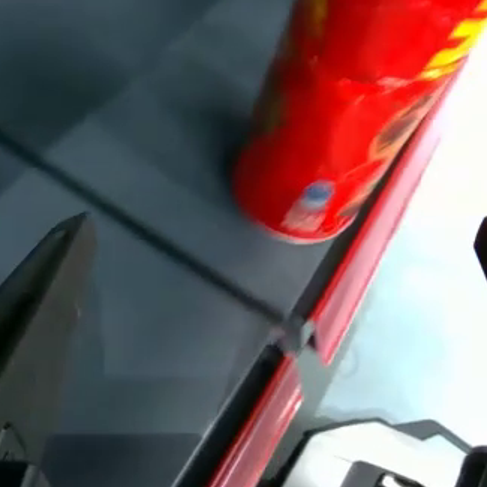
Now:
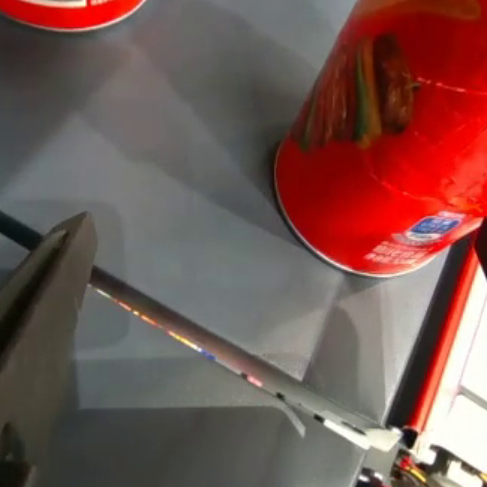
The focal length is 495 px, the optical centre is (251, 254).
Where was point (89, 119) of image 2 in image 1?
[101, 125]
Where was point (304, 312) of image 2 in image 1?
[236, 253]
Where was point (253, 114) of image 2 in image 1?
[214, 128]
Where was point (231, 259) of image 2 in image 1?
[189, 217]
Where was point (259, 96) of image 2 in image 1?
[220, 117]
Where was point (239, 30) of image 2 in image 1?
[209, 74]
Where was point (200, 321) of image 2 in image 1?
[163, 253]
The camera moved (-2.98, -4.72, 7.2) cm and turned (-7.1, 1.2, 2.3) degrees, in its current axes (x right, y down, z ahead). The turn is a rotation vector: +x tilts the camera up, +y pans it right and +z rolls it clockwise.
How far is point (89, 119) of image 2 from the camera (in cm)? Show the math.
Same point in image 1: (101, 125)
Lens distortion: small
With the camera's turn undone = (101, 125) rotated by (7.1, -1.2, -2.3) degrees = (77, 63)
Shift in y = 63 - 119 = -56 px
Pixels from centre = 63 - 254 = -191 px
Depth = (focal length · move down - pixels from centre · move ahead) / shift = (495 · (-4.72) - (-191) · 7.2) / (-56) = (-2336.4 - (-1375.2)) / (-56) = -961.2 / (-56) = 17.2 cm
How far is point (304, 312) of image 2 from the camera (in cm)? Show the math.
Same point in image 1: (236, 253)
Lens distortion: small
With the camera's turn undone = (236, 253) rotated by (7.1, -1.2, -2.3) degrees = (224, 192)
Shift in y = 192 - 312 = -120 px
Pixels from centre = 192 - 254 = -62 px
Depth = (focal length · move down - pixels from centre · move ahead) / shift = (495 · (-4.72) - (-62) · 7.2) / (-120) = (-2336.4 - (-446.4)) / (-120) = -1890 / (-120) = 15.8 cm
